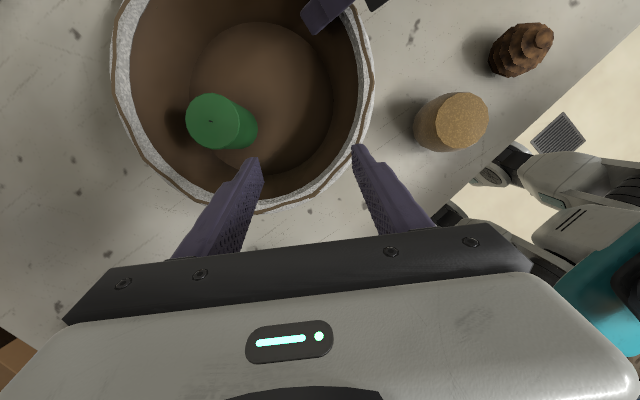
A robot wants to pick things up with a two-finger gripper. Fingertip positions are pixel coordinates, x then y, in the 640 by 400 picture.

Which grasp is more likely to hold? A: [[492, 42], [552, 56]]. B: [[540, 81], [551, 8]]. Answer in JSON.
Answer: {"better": "A", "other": "slips"}

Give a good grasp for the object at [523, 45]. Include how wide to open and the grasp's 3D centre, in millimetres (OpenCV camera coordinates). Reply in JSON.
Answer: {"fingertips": [[512, 19], [528, 79]], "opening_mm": 69, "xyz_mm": [233, -174, 281]}

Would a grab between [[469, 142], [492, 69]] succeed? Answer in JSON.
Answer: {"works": false, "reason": "finger_hits_object"}

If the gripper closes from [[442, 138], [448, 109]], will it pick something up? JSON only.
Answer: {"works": false, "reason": "too_narrow"}

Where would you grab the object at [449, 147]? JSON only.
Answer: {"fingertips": [[443, 85], [448, 158]]}

